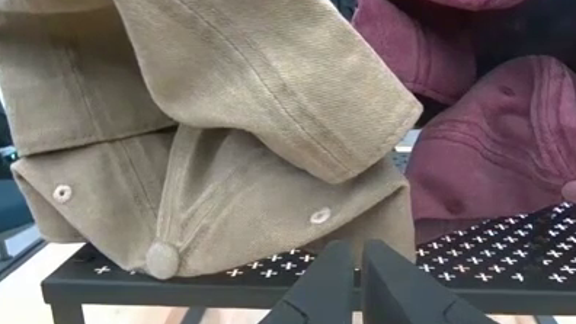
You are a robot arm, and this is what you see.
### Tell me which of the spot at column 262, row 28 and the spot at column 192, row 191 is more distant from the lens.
the spot at column 192, row 191

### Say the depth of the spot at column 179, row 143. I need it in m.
0.231 m

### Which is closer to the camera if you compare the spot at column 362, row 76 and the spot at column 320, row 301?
the spot at column 320, row 301

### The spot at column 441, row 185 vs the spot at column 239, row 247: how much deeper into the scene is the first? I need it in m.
0.043 m

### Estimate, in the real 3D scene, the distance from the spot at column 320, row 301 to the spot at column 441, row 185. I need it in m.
0.207 m

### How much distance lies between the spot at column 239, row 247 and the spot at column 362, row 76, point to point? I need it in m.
0.097 m

